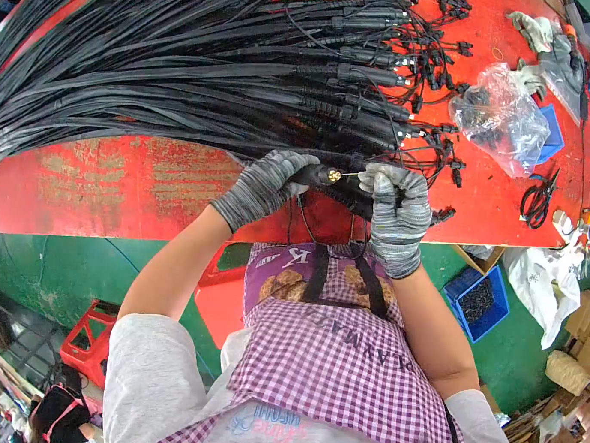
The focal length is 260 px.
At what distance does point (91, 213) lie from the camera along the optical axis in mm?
535

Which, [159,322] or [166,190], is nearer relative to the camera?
[159,322]

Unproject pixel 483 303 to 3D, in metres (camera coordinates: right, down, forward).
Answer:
(1.149, 0.490, 1.255)

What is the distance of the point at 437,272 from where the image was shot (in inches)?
50.32

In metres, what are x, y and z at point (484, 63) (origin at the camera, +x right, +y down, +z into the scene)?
(0.457, -0.411, 0.442)

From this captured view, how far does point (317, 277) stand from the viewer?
0.405 metres

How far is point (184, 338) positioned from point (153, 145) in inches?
16.65

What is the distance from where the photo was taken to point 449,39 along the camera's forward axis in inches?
17.24

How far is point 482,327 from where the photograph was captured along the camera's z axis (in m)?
1.194

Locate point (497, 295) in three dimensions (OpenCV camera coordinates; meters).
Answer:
(1.215, 0.426, 1.195)

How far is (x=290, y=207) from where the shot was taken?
0.531m

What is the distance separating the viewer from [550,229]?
499 millimetres

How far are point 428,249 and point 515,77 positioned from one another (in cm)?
101.8

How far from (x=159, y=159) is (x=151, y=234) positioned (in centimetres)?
17.4

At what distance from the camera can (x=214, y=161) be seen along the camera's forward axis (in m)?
0.506

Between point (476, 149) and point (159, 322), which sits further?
point (476, 149)

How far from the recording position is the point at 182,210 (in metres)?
0.535

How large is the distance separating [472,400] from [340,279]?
0.885 feet

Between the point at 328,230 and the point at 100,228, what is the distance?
57.2 cm

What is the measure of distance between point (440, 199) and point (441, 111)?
0.202 meters

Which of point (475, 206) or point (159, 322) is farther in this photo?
point (475, 206)
